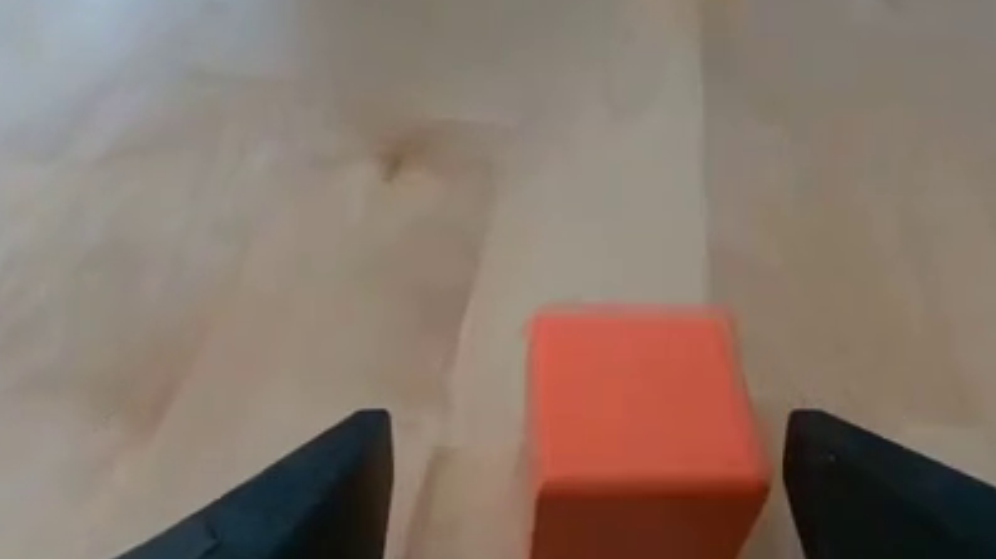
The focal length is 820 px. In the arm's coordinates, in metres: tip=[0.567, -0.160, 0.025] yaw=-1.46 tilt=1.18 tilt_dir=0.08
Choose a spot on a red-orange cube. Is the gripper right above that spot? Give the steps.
Red-orange cube: at (641, 449)
Where the gripper would land: (583, 458)
Gap right in the picture ≈ 0.005 m
Gap up in the picture ≈ -0.009 m
Picture right, in the arm's axes = (cos(yaw), sin(yaw)) = (cos(-1.46), sin(-1.46)) = (0.111, -0.994)
Picture up, in the arm's axes = (-sin(yaw), cos(yaw)) = (0.994, 0.111)
Move = gap right × picture right + gap up × picture up = 0.005 × (0.111, -0.994) + (-0.009) × (0.994, 0.111) = (-0.008, -0.006) m
Target = tip + move = (0.567, -0.160) + (-0.008, -0.006) = (0.559, -0.166) m
Distance to move = √((-0.008)² + (-0.006)²) = 0.010 m
Lined up (within 0.02 m)? 0.010 < 0.02, so yes
